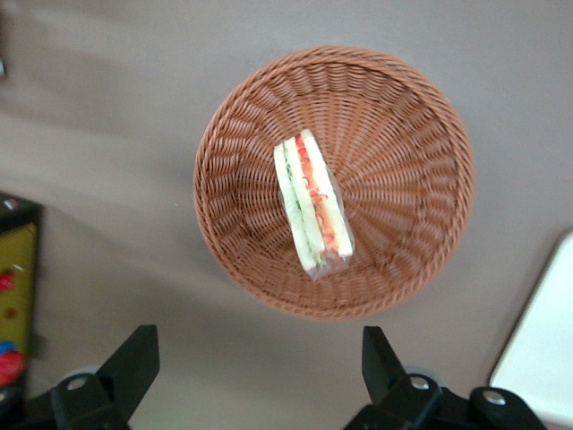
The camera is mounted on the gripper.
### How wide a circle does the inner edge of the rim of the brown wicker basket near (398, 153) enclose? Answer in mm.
273

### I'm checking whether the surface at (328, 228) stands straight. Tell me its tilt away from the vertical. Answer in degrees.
52

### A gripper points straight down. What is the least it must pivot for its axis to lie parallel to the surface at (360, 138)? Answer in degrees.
80

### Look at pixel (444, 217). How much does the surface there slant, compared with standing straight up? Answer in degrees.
26

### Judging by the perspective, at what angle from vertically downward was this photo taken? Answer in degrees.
16

